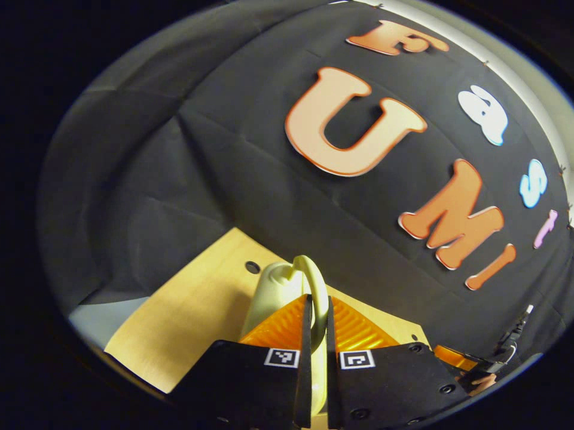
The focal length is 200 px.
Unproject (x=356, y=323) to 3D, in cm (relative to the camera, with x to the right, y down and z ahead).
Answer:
(3.3, 6.3, 7.7)

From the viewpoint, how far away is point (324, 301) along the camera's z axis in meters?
0.10

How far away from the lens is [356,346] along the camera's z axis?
0.06 meters

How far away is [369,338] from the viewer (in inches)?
2.47

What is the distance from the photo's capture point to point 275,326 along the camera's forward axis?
0.262ft

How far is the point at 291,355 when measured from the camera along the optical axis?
51 millimetres

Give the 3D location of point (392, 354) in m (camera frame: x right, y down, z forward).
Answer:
(0.036, 0.060, 0.045)

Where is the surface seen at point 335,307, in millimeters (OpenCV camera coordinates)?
(26, 62, 98)

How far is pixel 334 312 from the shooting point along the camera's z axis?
9.3cm

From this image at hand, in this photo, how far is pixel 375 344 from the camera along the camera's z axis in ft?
0.19

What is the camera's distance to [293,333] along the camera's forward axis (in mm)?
74

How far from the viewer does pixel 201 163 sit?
1.577ft
